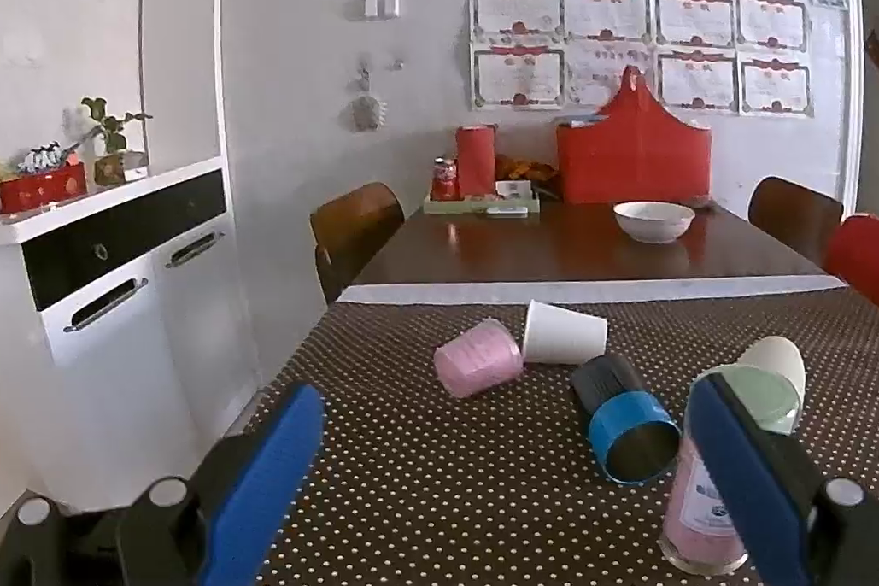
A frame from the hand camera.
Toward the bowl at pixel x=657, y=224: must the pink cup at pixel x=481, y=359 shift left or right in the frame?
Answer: right
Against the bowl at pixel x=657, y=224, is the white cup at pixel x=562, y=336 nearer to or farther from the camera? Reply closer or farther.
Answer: closer
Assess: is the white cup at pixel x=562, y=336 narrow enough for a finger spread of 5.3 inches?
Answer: yep
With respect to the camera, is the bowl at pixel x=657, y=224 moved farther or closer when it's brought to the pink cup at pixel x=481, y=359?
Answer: closer
